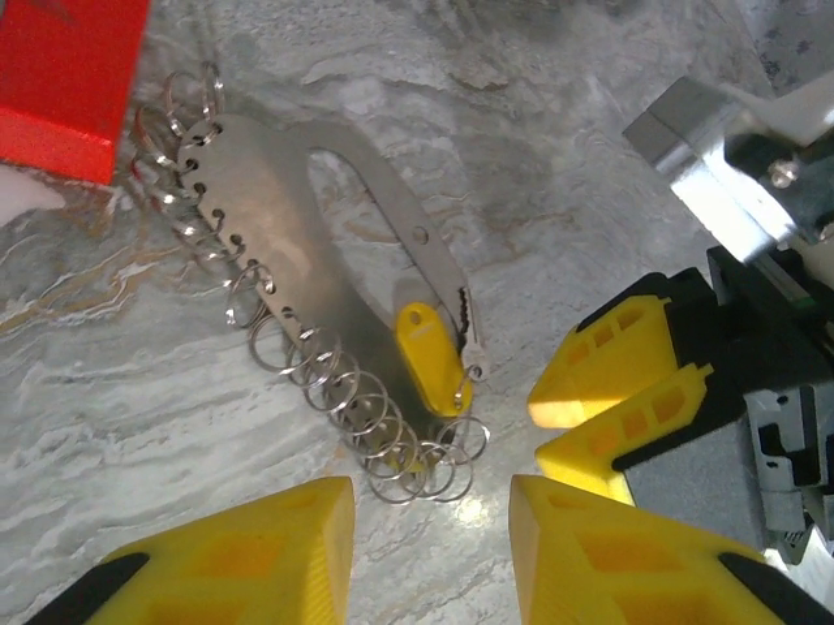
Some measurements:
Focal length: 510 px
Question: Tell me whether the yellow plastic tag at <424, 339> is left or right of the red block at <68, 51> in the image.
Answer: right

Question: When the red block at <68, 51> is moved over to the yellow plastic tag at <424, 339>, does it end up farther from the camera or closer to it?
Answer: farther

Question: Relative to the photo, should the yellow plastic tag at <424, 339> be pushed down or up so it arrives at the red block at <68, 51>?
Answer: up

